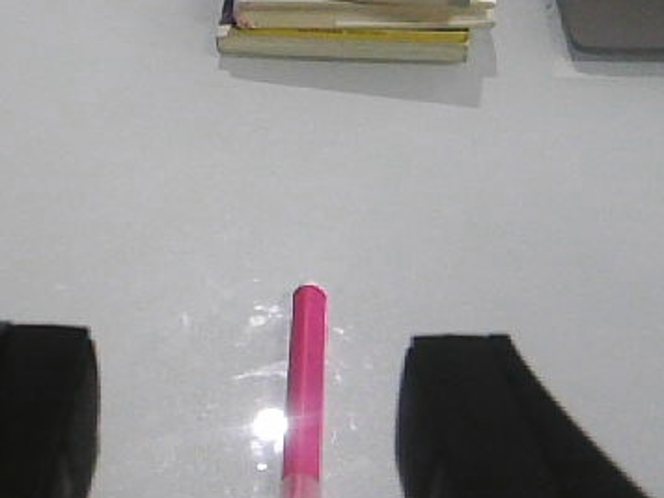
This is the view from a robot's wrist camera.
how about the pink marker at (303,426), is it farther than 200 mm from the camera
Yep.
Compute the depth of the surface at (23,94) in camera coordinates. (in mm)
Approximately 535 mm.
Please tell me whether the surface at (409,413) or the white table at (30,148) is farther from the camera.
The white table at (30,148).
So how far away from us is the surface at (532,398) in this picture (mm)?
Approximately 102 mm.
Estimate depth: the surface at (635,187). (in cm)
Approximately 49.1 cm.
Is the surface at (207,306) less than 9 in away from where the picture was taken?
Nope.
